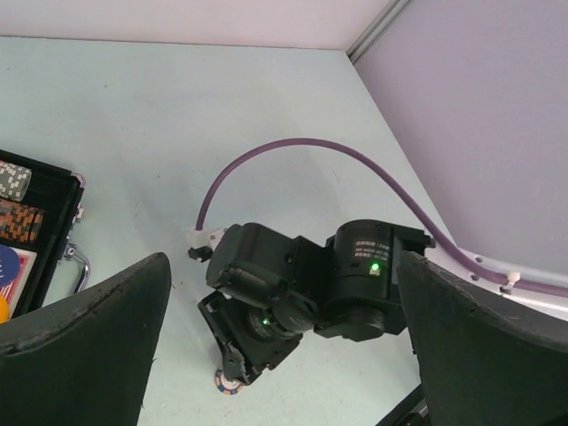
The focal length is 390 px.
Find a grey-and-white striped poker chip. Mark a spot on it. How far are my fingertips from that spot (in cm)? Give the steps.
Where the fingertips would meet: pixel (282, 259), depth ≈ 14.9 cm
Grey-and-white striped poker chip: pixel (13, 181), depth ≈ 41.8 cm
Ahead = object depth - fingertip depth = 41.8 - 14.9 = 26.9 cm
Right of the fingertips ≈ -29.4 cm
Down from the fingertips ≈ -5.1 cm
Straight-line distance = √(ahead² + right² + down²) = √(26.9² + (-29.4)² + (-5.1)²) = 40.2 cm
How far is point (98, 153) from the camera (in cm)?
53.0
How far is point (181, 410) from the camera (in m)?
0.450
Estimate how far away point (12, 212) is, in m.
0.405
